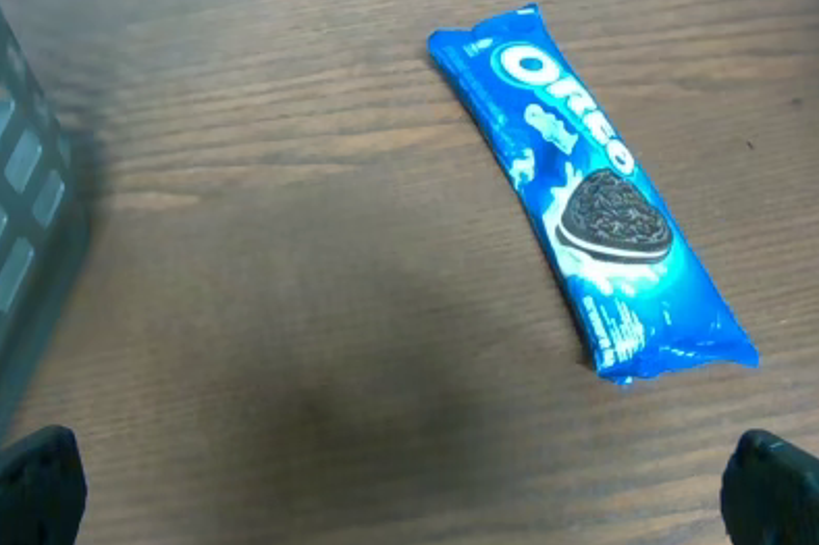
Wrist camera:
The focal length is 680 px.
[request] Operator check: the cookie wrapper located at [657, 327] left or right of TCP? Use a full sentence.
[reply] With the gripper as reference, the cookie wrapper located at [657, 327] sits to the right.
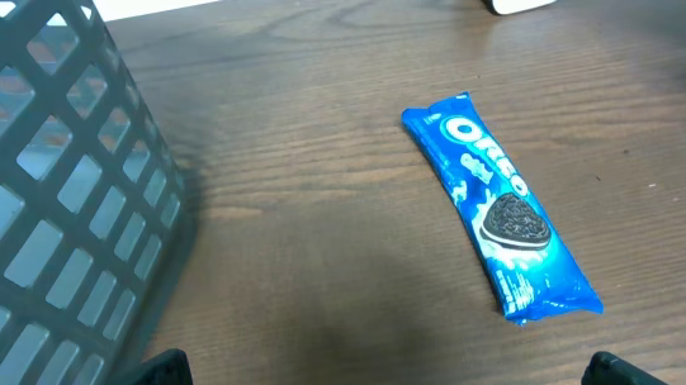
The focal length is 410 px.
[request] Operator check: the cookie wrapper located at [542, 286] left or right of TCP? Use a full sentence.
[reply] With the gripper as reference, the cookie wrapper located at [542, 286] sits to the right.
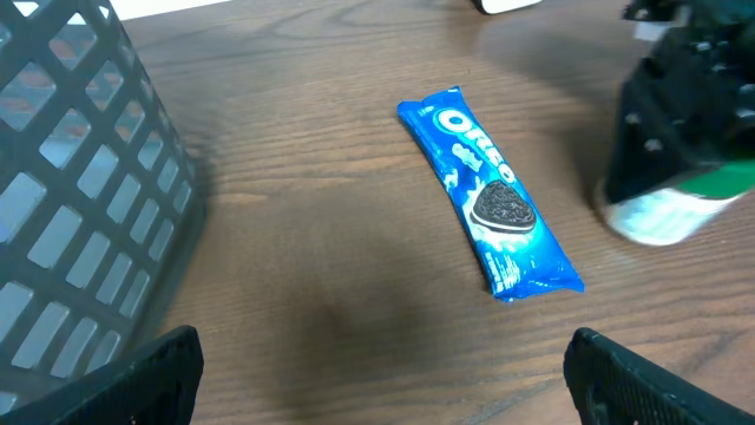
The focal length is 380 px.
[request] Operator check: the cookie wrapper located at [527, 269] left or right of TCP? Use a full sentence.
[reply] With the gripper as reference, the cookie wrapper located at [527, 269] sits to the right.
